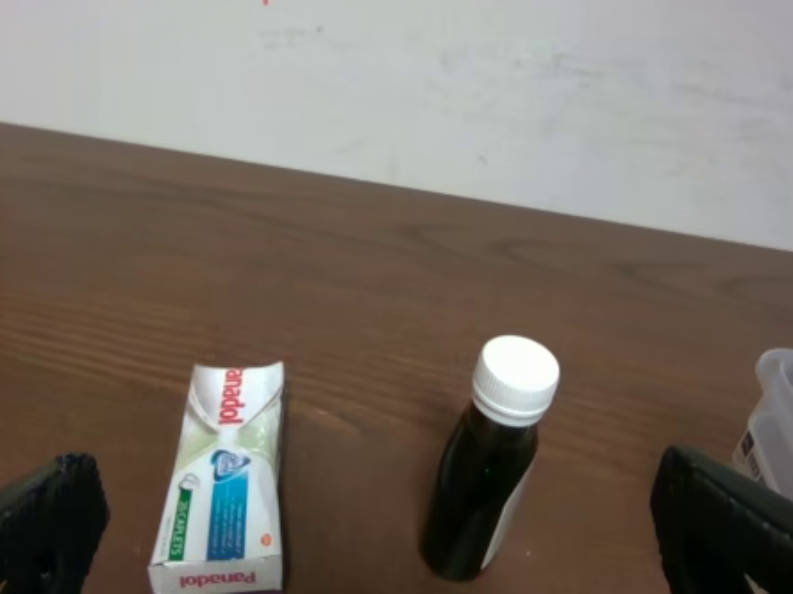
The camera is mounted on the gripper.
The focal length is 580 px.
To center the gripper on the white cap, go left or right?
Right.

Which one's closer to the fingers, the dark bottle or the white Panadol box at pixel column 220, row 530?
The dark bottle.

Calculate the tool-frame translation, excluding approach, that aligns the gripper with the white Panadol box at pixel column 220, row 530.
5.8cm left, then 12.3cm down.

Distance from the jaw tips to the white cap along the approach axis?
10.5cm.

